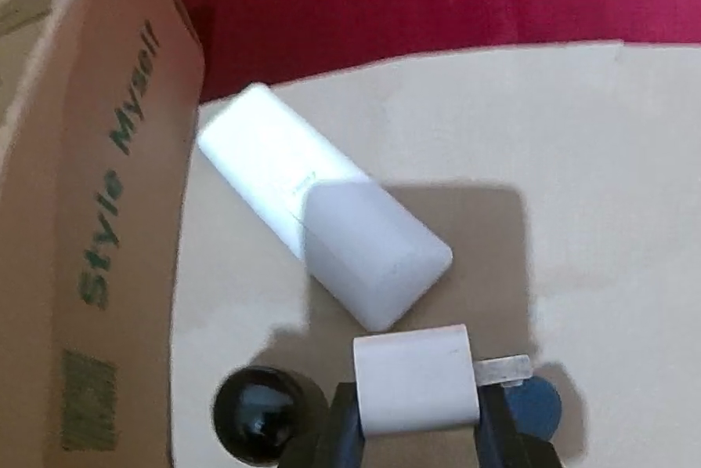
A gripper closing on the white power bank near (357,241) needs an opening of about 0.04 meters.
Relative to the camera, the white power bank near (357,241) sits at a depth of 0.19 meters.
